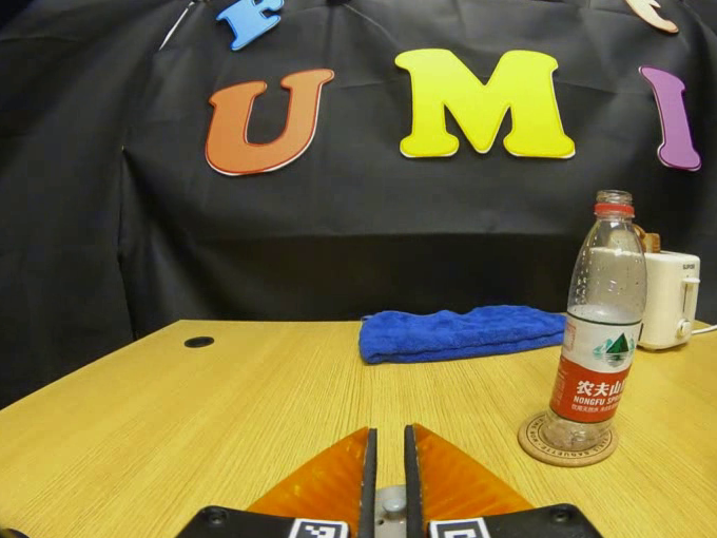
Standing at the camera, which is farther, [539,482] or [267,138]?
[267,138]

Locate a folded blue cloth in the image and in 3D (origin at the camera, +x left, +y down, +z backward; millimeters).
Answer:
(459,331), at (-138, 98, -441)

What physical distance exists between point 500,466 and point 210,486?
0.692ft

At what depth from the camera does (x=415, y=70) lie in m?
0.565

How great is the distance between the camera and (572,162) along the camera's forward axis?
0.514 m

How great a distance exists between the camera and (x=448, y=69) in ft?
1.807

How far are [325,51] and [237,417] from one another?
0.799 m

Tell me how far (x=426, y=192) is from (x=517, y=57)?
41.1 centimetres

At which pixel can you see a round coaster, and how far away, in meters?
(570,458), 0.173 meters

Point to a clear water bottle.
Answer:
(600,329)

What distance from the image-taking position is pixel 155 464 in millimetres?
187

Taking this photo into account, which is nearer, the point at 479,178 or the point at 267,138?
the point at 479,178

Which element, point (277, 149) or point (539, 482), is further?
point (277, 149)

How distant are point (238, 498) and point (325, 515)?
145 mm

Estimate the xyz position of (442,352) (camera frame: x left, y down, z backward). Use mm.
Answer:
(-108, 124, -415)

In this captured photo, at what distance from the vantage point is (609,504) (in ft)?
0.374

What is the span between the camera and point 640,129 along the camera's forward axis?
456mm

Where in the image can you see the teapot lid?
(391, 518)

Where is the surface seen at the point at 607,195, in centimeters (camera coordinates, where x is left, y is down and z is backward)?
(-16.0, -5.8, -17.1)

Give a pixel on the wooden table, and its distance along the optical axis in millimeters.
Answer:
[168,425], 250 millimeters

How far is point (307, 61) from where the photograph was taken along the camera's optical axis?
24.66 inches

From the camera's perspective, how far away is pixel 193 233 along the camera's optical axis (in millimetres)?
658
